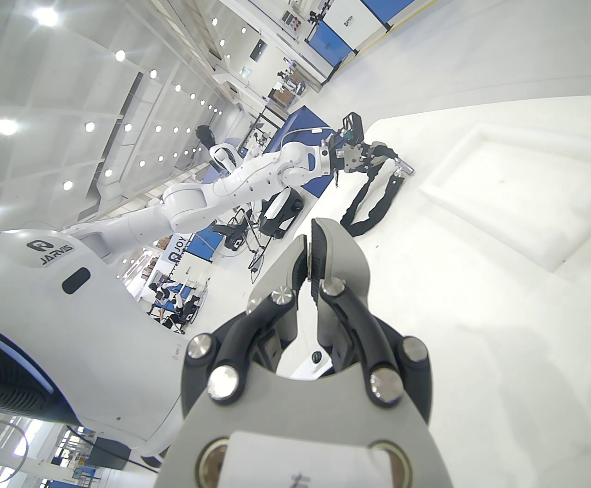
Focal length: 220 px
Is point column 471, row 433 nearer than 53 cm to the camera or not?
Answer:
yes
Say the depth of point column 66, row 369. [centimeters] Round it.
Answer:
30 cm
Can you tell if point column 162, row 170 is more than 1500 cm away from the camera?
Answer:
no
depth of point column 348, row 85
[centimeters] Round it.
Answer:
400 cm
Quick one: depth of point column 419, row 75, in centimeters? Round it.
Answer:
202 cm
